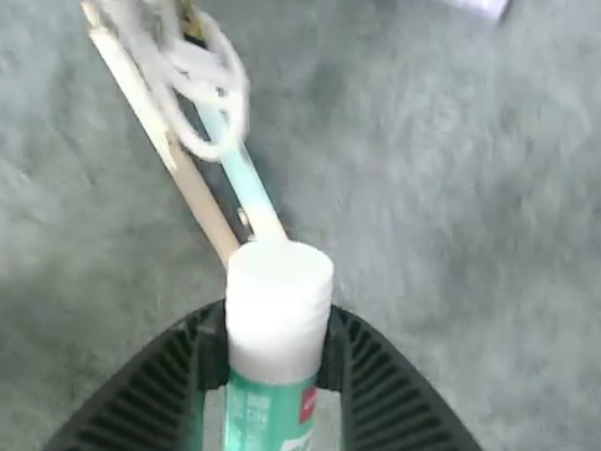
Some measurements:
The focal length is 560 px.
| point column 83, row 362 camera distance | 264 millimetres. |
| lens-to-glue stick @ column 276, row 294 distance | 111 millimetres. |
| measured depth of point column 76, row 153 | 261 millimetres. |
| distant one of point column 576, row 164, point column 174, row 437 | Point column 576, row 164. |
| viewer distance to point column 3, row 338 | 268 millimetres. |
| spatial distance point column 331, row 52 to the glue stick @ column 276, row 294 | 168 millimetres. |
